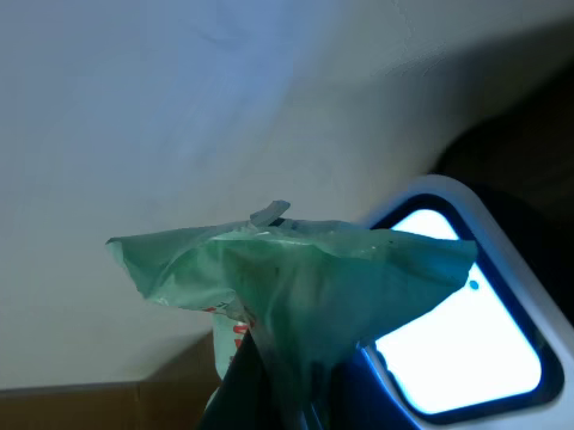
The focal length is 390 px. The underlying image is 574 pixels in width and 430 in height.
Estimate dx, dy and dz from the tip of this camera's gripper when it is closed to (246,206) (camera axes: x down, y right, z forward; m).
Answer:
(-0.041, -0.030, 0.189)

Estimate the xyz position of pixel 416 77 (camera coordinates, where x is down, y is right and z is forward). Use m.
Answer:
(-0.072, 0.068, 0.200)

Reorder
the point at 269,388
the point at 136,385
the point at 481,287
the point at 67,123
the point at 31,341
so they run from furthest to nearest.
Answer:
the point at 136,385 > the point at 31,341 > the point at 67,123 > the point at 481,287 > the point at 269,388

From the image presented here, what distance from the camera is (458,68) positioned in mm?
199

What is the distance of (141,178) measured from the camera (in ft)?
0.78

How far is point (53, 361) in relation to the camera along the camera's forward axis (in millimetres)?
589

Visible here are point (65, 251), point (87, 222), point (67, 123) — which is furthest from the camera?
point (65, 251)

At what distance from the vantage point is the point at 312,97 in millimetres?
202

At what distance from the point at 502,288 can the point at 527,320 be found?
1.3 cm

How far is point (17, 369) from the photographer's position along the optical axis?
596 millimetres

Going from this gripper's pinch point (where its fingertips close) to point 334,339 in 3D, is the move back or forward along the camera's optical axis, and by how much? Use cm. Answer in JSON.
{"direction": "back", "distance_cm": 2.0}

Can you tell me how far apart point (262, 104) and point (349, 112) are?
5.0cm

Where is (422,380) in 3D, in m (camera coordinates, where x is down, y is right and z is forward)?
(0.069, 0.057, 0.161)

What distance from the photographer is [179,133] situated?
21.0cm

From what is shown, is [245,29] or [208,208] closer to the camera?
[245,29]

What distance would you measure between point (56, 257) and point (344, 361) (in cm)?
30.5

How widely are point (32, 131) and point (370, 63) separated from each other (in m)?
0.17

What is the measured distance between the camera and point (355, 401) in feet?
0.20

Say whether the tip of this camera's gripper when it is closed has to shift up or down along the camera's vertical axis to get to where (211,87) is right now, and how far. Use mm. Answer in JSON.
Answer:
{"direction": "up", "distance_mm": 96}

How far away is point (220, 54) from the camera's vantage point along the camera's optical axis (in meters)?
0.17

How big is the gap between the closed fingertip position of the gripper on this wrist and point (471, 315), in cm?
8.7

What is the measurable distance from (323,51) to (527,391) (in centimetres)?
15.8

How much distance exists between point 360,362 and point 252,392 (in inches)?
0.82

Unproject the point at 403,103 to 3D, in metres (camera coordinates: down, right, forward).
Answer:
(-0.063, 0.065, 0.216)

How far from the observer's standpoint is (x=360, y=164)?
0.26m

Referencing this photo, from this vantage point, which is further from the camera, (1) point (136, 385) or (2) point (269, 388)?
(1) point (136, 385)

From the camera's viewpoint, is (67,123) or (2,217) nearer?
(67,123)
